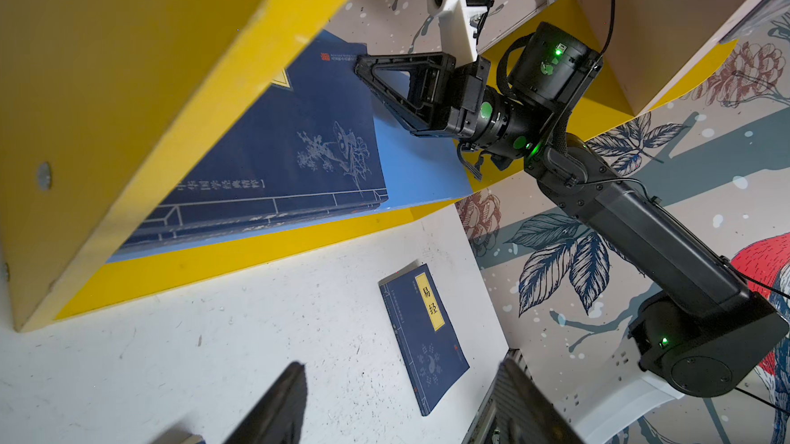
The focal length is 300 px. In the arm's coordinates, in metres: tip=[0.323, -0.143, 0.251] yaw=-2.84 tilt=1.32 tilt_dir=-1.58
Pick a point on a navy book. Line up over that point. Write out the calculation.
Navy book: pixel (436, 363)
Going straight down, the gripper lands at: (135, 435)
Offset right in the picture: about 0.366 m
Offset up in the picture: about 0.108 m
Picture right, in the arm's axes = (cos(yaw), sin(yaw)) = (cos(-2.84), sin(-2.84)) = (-0.955, -0.297)
Picture up, in the arm's axes = (-sin(yaw), cos(yaw)) = (0.297, -0.955)
Move = offset right * picture right + offset up * picture up = 0.366 * (-0.955, -0.297) + 0.108 * (0.297, -0.955) = (-0.317, -0.212) m
Target = tip + move = (0.323, -0.143) + (-0.317, -0.212) = (0.006, -0.355) m
Distance to move = sqrt((-0.317)^2 + (-0.212)^2) = 0.381 m
Lined up before moving (within 0.02 m)? 0.381 >= 0.02, so no
